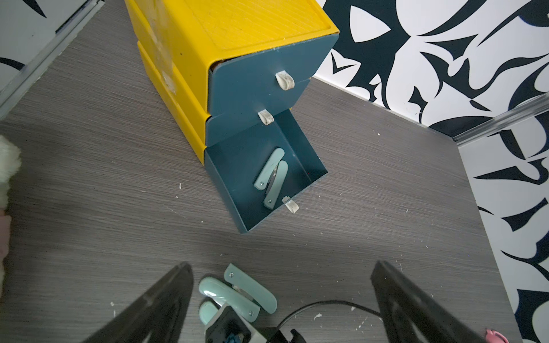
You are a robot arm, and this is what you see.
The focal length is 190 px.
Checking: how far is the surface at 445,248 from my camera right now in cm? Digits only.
50.2
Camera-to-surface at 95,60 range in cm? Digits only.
34.8
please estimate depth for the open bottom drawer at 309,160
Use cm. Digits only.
39.7
